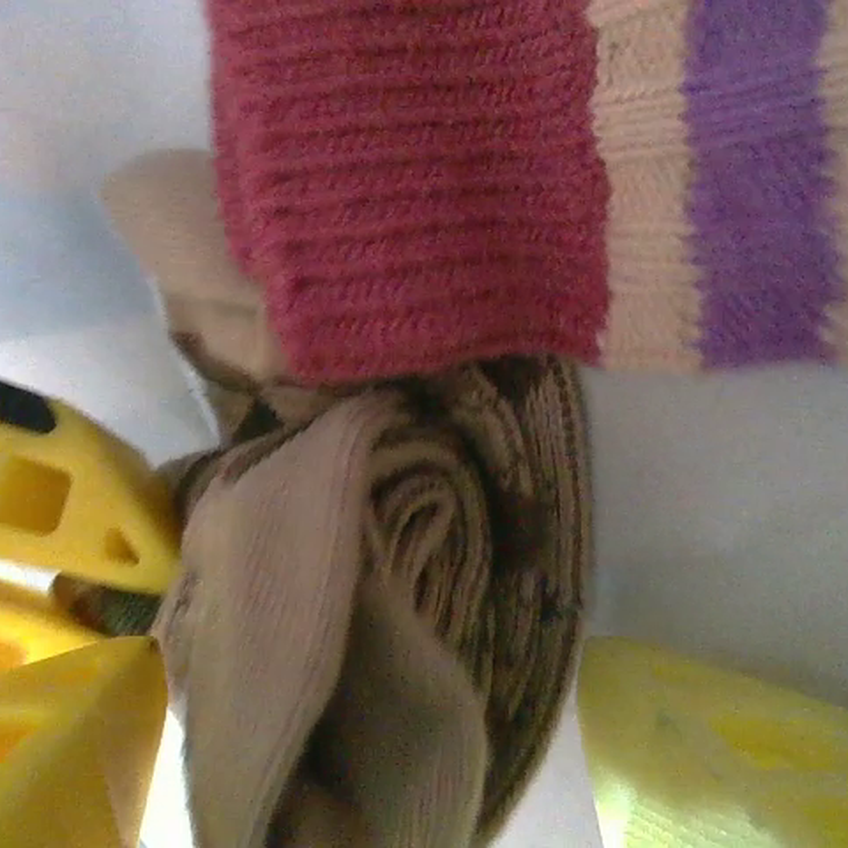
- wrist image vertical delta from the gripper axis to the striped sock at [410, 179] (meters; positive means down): -0.063
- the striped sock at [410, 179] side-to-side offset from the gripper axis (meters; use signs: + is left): -0.004
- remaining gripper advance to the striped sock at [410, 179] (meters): 0.007
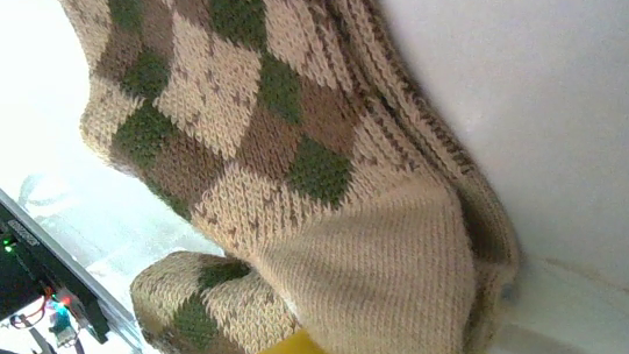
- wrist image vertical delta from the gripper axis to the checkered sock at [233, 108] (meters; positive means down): -0.044
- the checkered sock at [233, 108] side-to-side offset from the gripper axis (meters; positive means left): +0.028
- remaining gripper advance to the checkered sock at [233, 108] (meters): 0.017
